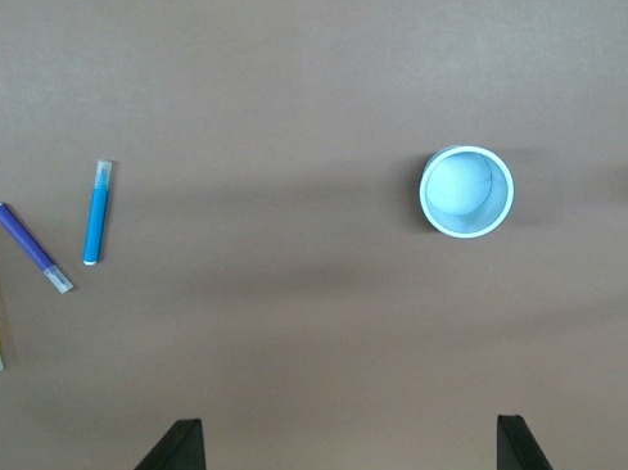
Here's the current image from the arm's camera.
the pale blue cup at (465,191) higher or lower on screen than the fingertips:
higher
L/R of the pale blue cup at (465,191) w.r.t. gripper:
right
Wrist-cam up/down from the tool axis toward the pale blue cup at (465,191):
up
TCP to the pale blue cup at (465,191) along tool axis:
0.421 meters
